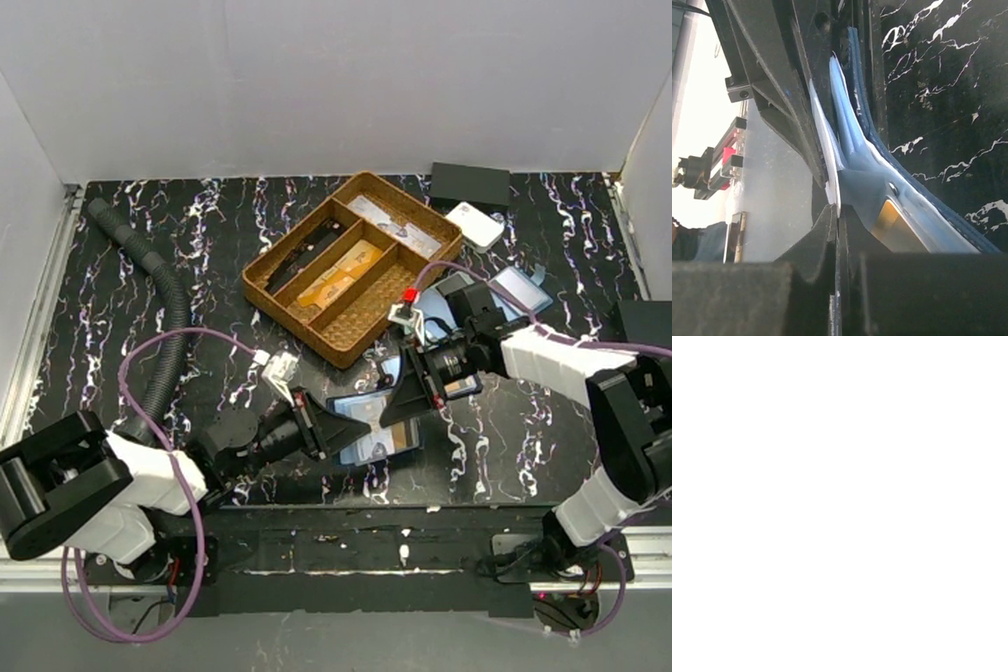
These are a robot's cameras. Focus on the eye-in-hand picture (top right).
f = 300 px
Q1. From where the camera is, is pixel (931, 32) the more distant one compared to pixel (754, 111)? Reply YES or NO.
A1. NO

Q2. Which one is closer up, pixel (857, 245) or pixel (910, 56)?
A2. Pixel (857, 245)

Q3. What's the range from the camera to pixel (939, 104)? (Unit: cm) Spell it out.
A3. Twenty-six centimetres

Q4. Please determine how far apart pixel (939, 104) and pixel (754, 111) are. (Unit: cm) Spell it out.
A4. Sixty-one centimetres

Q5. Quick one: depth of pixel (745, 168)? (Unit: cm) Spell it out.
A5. Seventy-five centimetres

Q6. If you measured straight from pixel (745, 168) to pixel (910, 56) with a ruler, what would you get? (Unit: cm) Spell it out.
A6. Fifty-five centimetres

